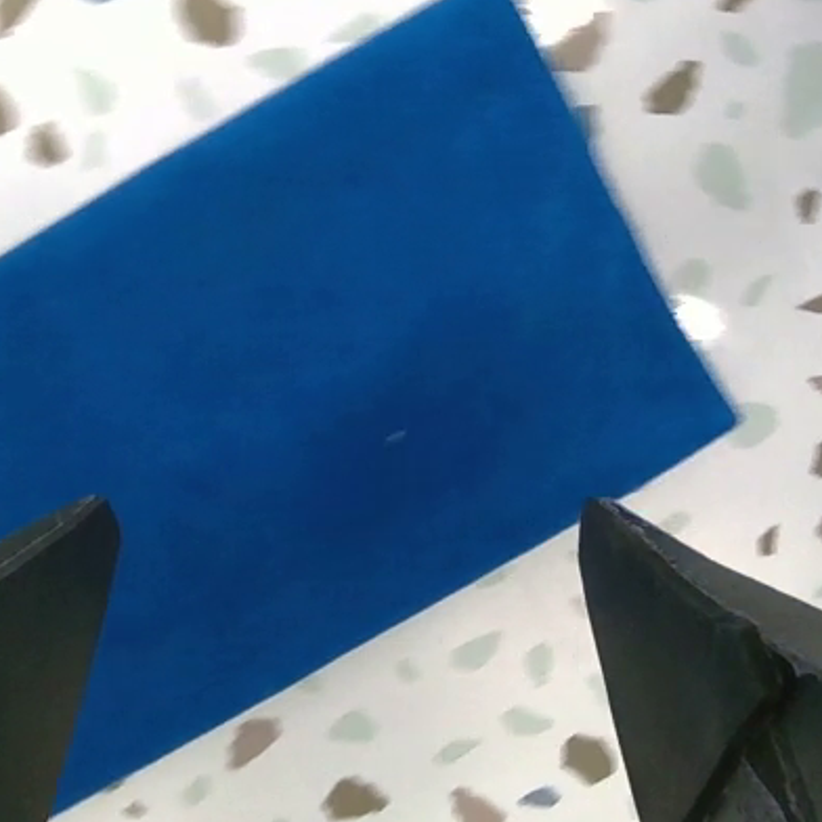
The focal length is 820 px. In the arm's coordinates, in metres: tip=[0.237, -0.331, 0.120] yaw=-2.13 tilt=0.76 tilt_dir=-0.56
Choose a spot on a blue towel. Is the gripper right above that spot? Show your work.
Blue towel: pixel (349, 349)
Going straight down, the gripper lands at: (355, 437)
Error right in the image ≈ -0.002 m
Error up in the image ≈ 0.026 m
Image right, in the arm's axes = (cos(yaw), sin(yaw)) = (cos(-2.13), sin(-2.13)) = (-0.531, -0.848)
Image up, in the arm's axes = (-sin(yaw), cos(yaw)) = (0.848, -0.531)
Move = error right × image right + error up × image up = -0.002 × (-0.531, -0.848) + 0.026 × (0.848, -0.531) = (0.023, -0.012) m
Goal = tip + move = (0.237, -0.331) + (0.023, -0.012) = (0.260, -0.343) m
Length of the move = √(0.023² + (-0.012)²) = 0.026 m
Lined up (within 0.02 m)? 0.026 ≥ 0.02, so no
